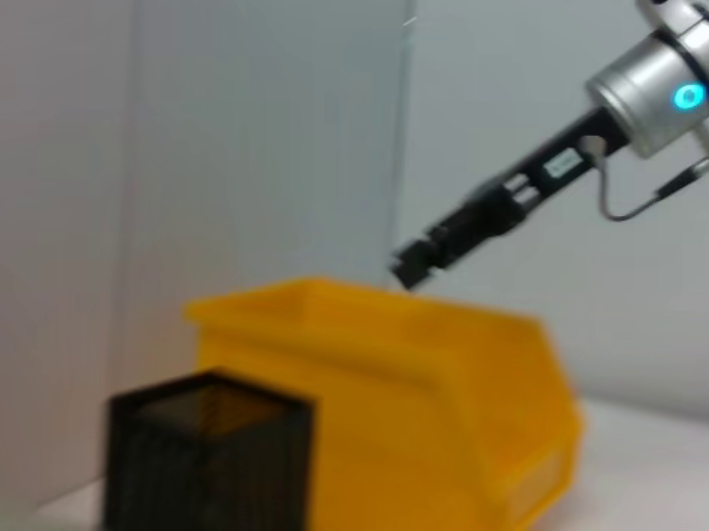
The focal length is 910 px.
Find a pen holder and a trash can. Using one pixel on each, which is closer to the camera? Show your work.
Pen holder: at (206, 458), depth ≈ 38.5 cm
Trash can: at (414, 398), depth ≈ 48.6 cm
Comparison: 38.5 < 48.6
Closer: pen holder
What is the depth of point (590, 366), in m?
0.862
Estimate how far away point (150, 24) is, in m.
0.602
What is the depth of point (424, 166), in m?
0.935
